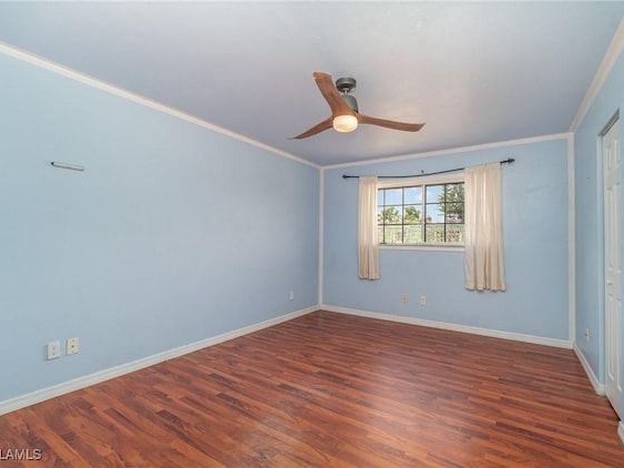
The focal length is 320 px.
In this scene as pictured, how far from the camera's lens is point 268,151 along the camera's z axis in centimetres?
435

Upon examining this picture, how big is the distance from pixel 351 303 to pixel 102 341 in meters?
3.35

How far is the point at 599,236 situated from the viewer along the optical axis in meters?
2.43

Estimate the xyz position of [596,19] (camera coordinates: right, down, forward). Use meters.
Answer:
(1.58, -1.19, 1.74)

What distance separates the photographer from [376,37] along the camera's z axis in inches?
76.6

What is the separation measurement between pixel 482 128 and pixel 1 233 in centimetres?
425

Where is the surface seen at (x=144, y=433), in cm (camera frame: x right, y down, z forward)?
(-101, 120, 197)

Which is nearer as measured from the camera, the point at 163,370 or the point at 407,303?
the point at 163,370

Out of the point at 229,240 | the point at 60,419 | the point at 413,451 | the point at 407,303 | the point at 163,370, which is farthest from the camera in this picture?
the point at 407,303

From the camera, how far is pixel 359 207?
493 cm

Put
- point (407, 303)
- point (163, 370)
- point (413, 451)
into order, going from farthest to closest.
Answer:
1. point (407, 303)
2. point (163, 370)
3. point (413, 451)

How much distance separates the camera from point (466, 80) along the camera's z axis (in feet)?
8.02

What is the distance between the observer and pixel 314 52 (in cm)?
212

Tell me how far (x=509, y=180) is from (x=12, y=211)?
4.74 meters

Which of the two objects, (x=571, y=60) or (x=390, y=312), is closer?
(x=571, y=60)

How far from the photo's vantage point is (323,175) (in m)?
5.43

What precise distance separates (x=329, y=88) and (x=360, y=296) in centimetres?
364

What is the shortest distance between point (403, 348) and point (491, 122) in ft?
8.38

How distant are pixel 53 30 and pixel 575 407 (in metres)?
4.23

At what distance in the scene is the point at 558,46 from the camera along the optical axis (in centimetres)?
199

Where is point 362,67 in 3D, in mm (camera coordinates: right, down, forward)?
(364, -1184, 2278)

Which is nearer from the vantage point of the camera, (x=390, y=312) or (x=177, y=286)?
(x=177, y=286)

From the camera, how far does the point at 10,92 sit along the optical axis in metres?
2.22
